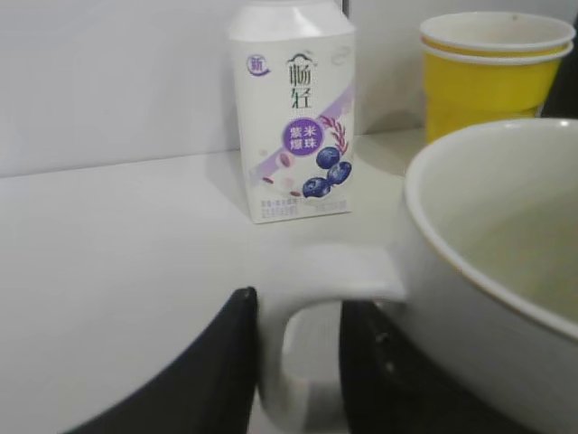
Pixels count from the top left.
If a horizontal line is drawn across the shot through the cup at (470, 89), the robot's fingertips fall below it.
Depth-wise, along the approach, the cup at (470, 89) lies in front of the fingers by 0.116m.
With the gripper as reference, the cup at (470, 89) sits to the right.
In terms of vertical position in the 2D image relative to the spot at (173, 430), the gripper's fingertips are further up.
